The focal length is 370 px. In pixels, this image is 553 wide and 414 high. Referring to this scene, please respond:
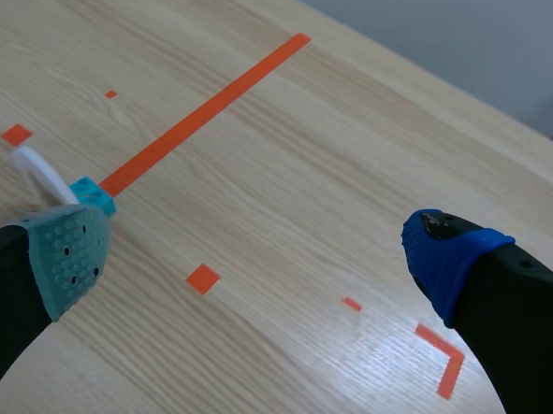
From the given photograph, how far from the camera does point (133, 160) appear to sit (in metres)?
0.331

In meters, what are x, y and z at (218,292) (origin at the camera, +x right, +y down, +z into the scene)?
(-0.044, 0.066, 0.282)

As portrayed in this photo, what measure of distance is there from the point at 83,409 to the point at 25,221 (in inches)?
7.89

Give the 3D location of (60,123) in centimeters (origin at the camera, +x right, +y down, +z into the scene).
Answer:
(-19.8, -7.6, 34.0)

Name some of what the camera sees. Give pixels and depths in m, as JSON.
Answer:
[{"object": "teal block", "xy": [94, 195], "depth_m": 0.290}]

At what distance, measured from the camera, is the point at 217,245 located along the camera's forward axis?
0.302m

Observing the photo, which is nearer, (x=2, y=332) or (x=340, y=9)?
(x=2, y=332)

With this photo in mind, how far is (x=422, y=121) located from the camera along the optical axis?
0.417 metres

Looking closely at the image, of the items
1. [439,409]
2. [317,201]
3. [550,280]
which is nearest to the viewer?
[550,280]

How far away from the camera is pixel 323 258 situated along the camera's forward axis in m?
0.310

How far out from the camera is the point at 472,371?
27.9 centimetres

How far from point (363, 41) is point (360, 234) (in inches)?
11.36

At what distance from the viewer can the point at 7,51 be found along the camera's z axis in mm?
375

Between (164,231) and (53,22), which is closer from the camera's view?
(164,231)

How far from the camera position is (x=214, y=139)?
14.05 inches

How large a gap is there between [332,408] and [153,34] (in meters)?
0.421

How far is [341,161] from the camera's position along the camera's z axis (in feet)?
1.208

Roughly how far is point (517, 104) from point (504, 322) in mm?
1468
